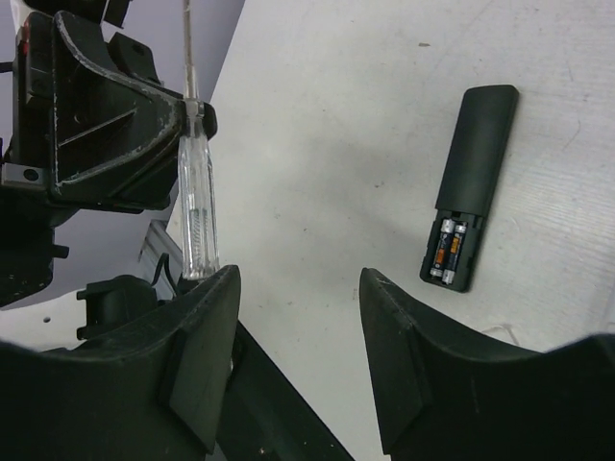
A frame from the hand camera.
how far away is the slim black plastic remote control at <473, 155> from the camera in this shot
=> 26.9 centimeters.
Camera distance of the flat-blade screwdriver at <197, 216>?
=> 13.6 centimeters.
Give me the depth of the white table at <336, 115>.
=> 40.1 centimeters.
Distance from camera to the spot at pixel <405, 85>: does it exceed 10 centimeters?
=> Yes.
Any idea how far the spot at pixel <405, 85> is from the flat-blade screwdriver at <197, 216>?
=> 27.3 centimeters.
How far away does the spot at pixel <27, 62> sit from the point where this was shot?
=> 18.6 centimeters.
